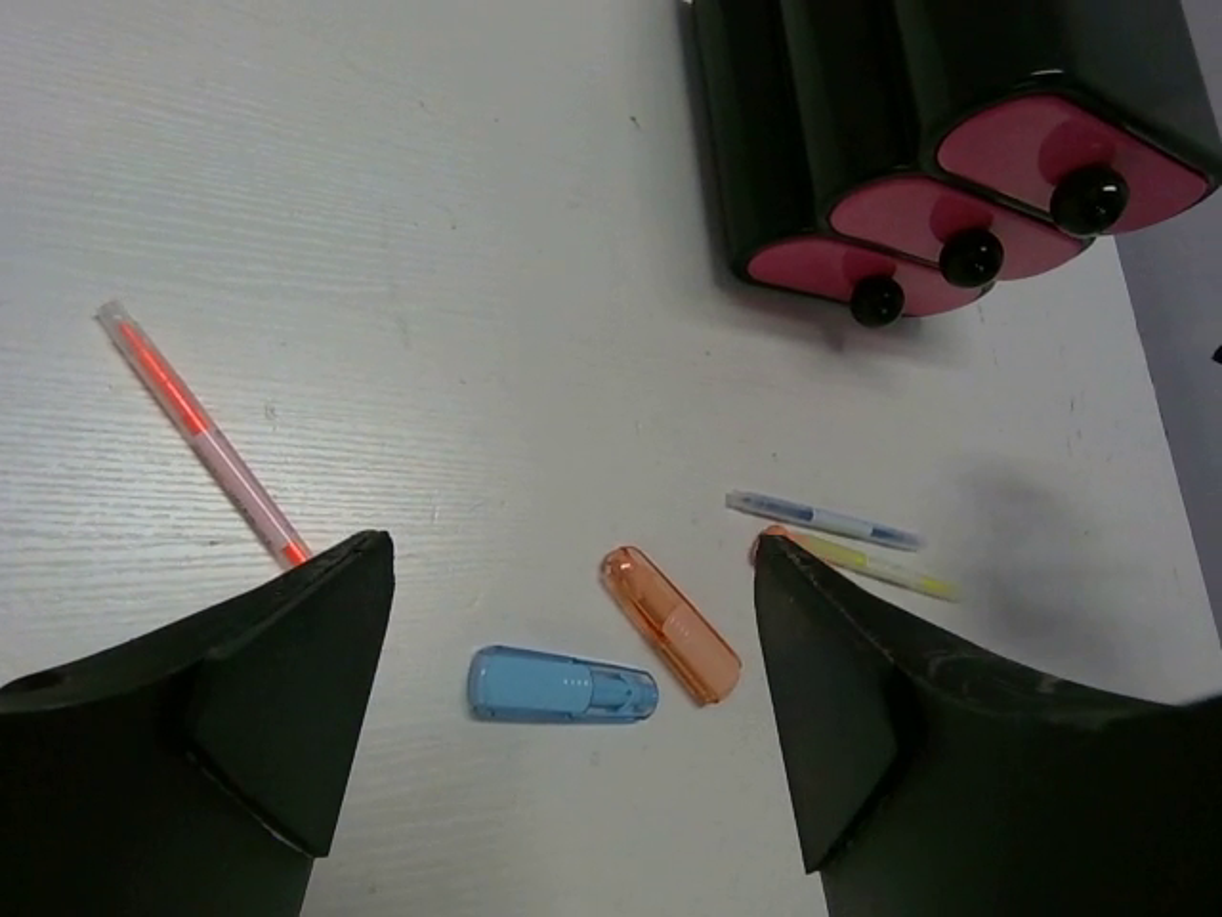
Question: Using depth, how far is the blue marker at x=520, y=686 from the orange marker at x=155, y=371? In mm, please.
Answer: Approximately 174 mm.

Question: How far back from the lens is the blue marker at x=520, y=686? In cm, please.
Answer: It's about 29.1 cm away.

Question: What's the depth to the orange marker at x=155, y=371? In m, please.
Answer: Maybe 0.257 m.

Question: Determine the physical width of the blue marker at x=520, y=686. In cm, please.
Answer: About 2.5 cm across.

